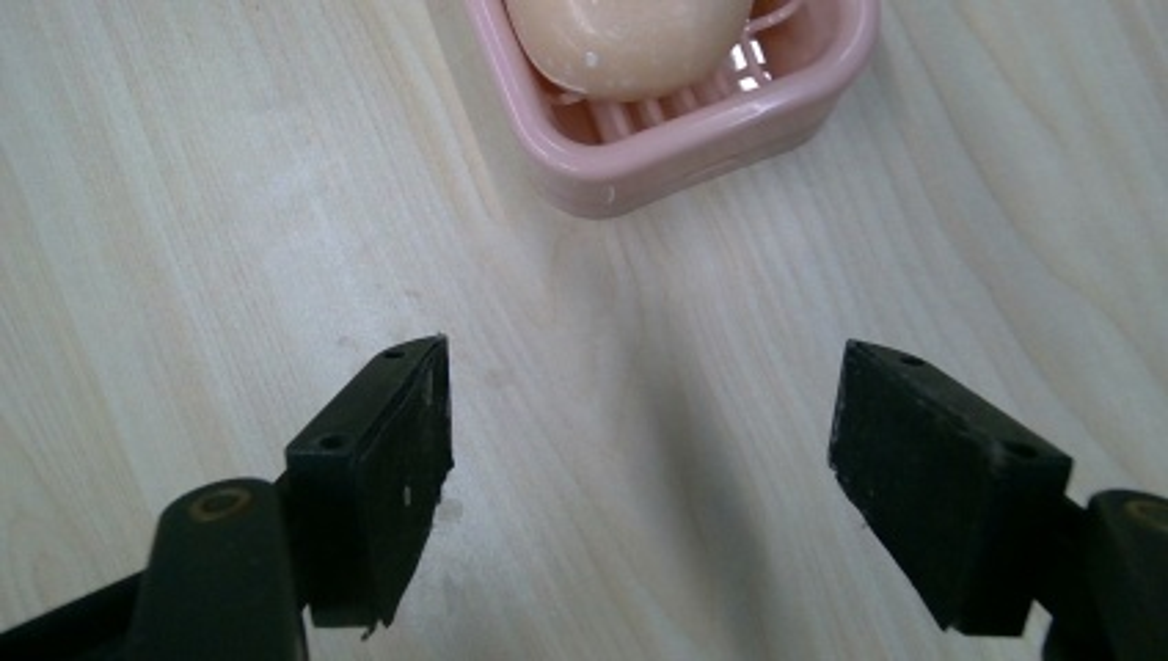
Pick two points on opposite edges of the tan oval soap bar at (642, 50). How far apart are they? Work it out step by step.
Real size ≈ 4.3 cm
Edges: (527, 50), (728, 50)
Size in pixels = 728 − 527 = 201 px
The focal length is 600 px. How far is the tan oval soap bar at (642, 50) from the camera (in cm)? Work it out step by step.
Distance from the camera = focal length × real size / size in pixels = 600 × 4.3 / 201 = 12.8 cm
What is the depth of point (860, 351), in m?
0.089
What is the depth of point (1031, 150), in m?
0.156
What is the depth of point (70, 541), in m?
0.171
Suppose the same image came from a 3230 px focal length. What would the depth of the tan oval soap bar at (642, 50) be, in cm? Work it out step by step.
Distance from the camera = focal length × real size / size in pixels = 3230 × 4.3 / 201 = 69.1 cm
